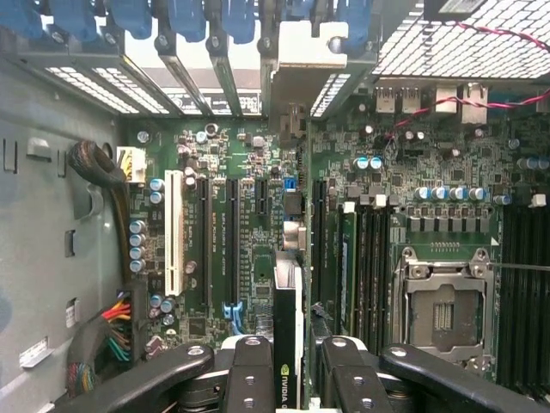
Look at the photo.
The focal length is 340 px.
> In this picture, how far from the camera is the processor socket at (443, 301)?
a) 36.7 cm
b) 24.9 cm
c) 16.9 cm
b
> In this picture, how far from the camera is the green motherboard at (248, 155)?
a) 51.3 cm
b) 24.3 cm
b
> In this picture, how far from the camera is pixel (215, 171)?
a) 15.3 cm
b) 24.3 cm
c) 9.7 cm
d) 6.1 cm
b
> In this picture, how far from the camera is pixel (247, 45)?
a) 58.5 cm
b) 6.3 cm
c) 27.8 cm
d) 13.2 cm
d
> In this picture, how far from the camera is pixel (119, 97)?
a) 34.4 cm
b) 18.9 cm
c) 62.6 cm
b
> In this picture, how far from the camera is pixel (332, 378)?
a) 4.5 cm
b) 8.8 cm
b
